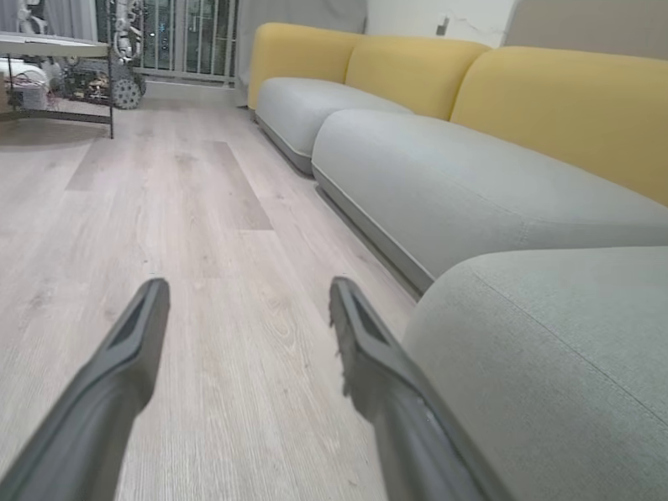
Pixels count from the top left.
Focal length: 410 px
Estimate how far point column 464, row 180 lies from the seat near column 607, row 389 in the physical scene.
(1) 64.9cm
(2) 117.9cm
(3) 35.8cm
=> 1
what depth is the seat near column 607, row 389 at
(1) 43.3cm
(2) 20.3cm
(3) 9.6cm
=> 1
Which sits in front relative to the camera, point column 242, row 255 or point column 3, row 99?
(1) point column 242, row 255
(2) point column 3, row 99
=> 1
Find the distance between point column 3, row 99 and point column 394, row 282.
(1) 421.4cm
(2) 199.9cm
(3) 94.8cm
(4) 888.6cm
=> 2
Ranking point column 193, row 333 and point column 394, row 282 by distance from the camera, which comes out farther?
(1) point column 193, row 333
(2) point column 394, row 282
=> 2
